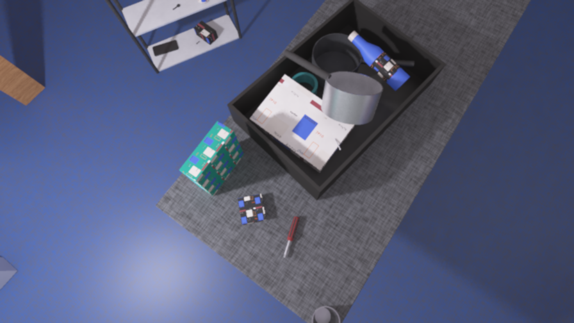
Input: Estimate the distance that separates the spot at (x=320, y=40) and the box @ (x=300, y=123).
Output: 32.1 cm
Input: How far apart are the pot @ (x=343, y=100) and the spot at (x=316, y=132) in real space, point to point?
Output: 14.9 cm
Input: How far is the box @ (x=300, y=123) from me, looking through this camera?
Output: 100.7 cm
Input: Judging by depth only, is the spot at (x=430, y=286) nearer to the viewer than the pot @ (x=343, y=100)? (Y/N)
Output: N
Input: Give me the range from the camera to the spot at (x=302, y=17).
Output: 210.4 cm
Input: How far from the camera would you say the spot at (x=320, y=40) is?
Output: 109.6 cm
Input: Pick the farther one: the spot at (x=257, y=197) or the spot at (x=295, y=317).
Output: the spot at (x=295, y=317)
